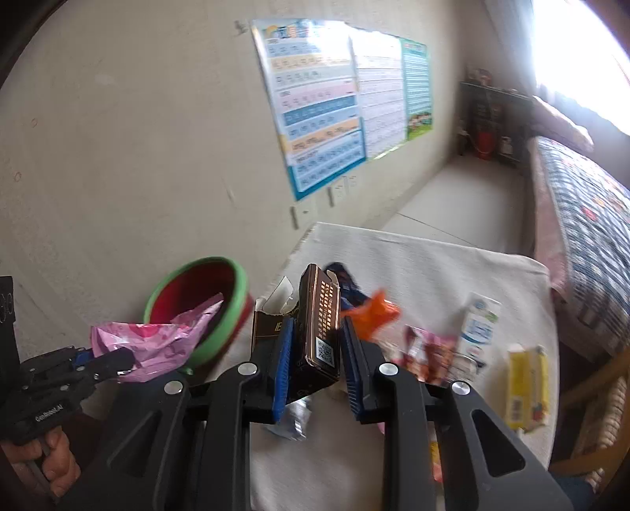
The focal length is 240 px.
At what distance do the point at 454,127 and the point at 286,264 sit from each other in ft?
6.549

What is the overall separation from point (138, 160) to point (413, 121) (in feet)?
4.120

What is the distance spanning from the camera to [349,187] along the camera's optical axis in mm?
912

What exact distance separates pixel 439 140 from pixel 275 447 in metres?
1.855

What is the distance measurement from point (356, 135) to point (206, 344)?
83.8 centimetres

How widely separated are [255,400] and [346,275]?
1.001 feet

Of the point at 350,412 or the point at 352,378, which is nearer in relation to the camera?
the point at 352,378

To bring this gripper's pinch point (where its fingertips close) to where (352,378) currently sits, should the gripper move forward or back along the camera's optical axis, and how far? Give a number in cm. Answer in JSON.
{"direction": "back", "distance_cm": 5.0}

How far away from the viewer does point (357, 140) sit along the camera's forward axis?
0.824 meters

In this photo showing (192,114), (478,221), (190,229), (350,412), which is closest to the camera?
(350,412)

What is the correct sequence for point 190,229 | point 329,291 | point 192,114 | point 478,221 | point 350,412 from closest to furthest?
point 329,291
point 350,412
point 192,114
point 190,229
point 478,221

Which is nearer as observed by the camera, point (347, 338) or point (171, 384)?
point (171, 384)

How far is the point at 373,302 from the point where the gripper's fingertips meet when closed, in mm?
146

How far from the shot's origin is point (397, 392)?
0.065 meters

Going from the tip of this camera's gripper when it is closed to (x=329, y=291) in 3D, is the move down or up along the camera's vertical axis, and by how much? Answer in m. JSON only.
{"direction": "up", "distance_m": 0.022}

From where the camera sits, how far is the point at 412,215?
1.251 metres

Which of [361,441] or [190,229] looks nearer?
[361,441]

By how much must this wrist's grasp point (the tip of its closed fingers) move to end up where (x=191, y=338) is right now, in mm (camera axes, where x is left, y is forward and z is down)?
(106, 50, 25)

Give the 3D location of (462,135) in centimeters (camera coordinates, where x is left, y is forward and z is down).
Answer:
(-130.6, 164.7, -117.3)

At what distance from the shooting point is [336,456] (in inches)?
8.80

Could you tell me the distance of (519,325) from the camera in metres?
0.282

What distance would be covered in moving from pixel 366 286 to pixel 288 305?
0.920ft

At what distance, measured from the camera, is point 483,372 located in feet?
0.836

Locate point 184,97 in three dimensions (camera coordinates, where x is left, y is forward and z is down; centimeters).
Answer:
(28.5, 36.9, -36.4)

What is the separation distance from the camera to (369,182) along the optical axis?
3.265ft

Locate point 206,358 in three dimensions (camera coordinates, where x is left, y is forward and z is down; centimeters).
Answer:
(17.0, 32.8, 14.4)

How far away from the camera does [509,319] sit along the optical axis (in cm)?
29.5
